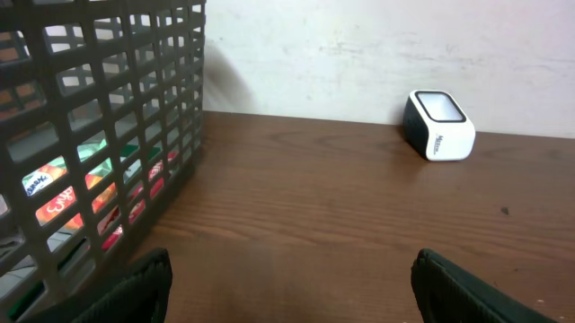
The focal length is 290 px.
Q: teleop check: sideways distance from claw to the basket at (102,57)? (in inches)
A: Left: 4.9 inches.
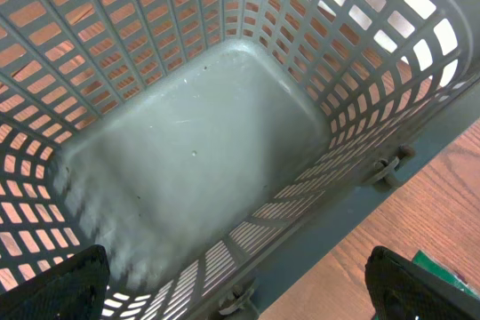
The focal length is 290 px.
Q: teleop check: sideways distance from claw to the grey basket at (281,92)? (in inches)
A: Right: 2.7 inches.
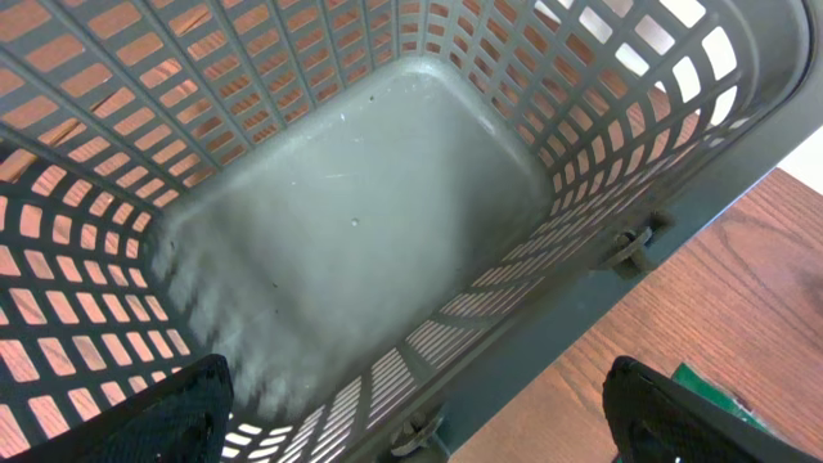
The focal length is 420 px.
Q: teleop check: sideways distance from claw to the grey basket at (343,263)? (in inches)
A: Left: 2.5 inches.
